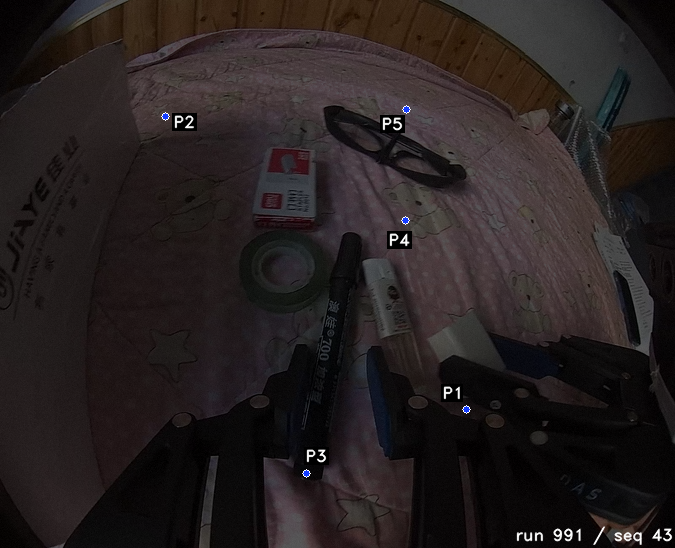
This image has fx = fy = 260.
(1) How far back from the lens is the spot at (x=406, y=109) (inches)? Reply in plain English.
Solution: Its depth is about 11.7in.
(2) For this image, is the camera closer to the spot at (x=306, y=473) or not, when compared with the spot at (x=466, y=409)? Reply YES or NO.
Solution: YES
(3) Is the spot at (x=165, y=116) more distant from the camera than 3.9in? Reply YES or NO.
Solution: YES
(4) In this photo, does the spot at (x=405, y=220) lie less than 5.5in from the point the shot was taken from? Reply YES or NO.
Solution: NO
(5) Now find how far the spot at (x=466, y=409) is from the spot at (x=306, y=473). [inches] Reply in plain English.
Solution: ~3.8in
